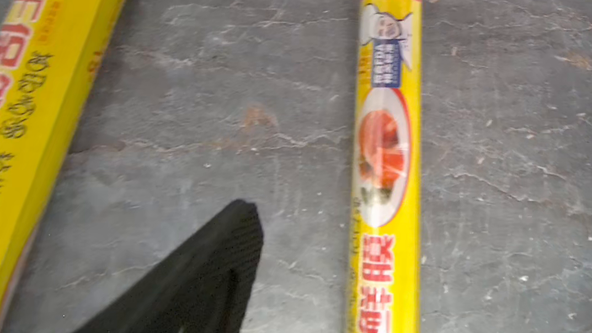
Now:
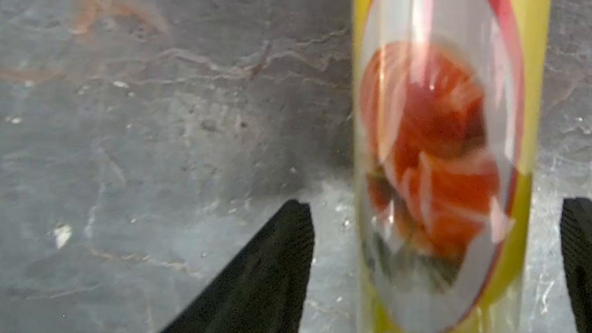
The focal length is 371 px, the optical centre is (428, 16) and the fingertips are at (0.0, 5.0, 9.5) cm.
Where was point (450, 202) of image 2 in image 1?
[388, 165]
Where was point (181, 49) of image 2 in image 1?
[281, 134]
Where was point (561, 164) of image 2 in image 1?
[445, 194]
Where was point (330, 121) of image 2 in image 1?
[338, 168]
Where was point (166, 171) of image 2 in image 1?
[264, 192]
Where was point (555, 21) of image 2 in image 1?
[435, 121]
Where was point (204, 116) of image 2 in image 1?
[285, 164]
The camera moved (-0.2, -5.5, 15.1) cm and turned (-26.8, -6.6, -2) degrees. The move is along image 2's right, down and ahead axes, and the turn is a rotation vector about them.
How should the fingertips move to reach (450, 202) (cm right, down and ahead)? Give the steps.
Same point in image 1: (388, 165)
Lens distortion: small
Corrected for the turn = (388, 165) rotated by (26.8, 6.6, 2) degrees = (431, -17)
Shift in y = -17 - 202 = -219 px
Pixels from centre = -17 - 16 = -33 px
Depth = (focal length * move down - pixels from centre * move ahead) / shift = (371 * (-5.5) - (-33) * 15.1) / (-219) = (-2040.5 - (-498.3)) / (-219) = -1542.2 / (-219) = 7.0 cm
Right of the camera ≈ 0.4 cm
Down from the camera ≈ 3.3 cm
From the fingertips = (right, down, depth) - fingertips = (0.4, 3.3, 7.0) - (0.0, 5.0, 9.5) = (0.4, -1.7, -2.5) cm
Between the fingers? no
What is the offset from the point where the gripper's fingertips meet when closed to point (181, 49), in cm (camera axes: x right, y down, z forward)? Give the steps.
Same point in image 1: (281, 134)
Lens distortion: small
Corrected for the turn = (281, 134) rotated by (26.8, 6.6, 2) degrees = (332, -49)
Shift in x = 332 - 181 = 151 px
Pixels from centre = 332 - 428 = -96 px
Depth = (focal length * move right - pixels from centre * move ahead) / shift = (371 * (-0.2) - (-96) * 15.1) / 151 = (-74.2 - (-1449.6)) / 151 = 1375.4 / 151 = 9.1 cm
Right of the camera = (x - centre x) * depth / focal length = (181 - 428) * 9.1 / 371 = -6.1 cm
Down from the camera = (y - centre y) * depth / focal length = (49 - 16) * 9.1 / 371 = 0.8 cm
From the fingertips = (right, down, depth) - fingertips = (-6.1, 0.8, 9.1) - (0.0, 5.0, 9.5) = (-6.1, -4.2, -0.4) cm
Between the fingers? no
